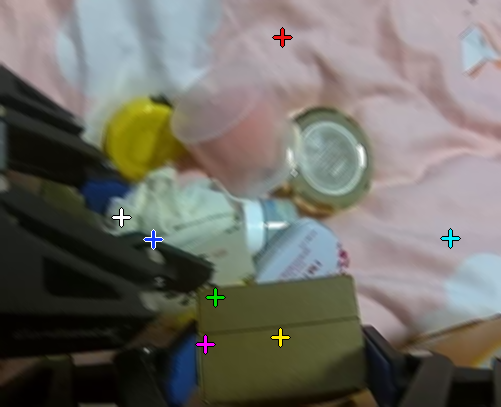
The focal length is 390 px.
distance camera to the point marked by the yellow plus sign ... 4.6 inches.
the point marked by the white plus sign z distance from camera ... 5.9 inches.
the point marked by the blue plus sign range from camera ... 5.5 inches.
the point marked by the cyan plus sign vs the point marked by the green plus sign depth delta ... 5.6 inches.
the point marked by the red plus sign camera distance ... 10.3 inches.
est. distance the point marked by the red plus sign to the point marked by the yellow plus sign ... 8.3 inches.
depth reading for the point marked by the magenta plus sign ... 4.7 inches.
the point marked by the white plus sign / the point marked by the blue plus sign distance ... 0.8 inches.
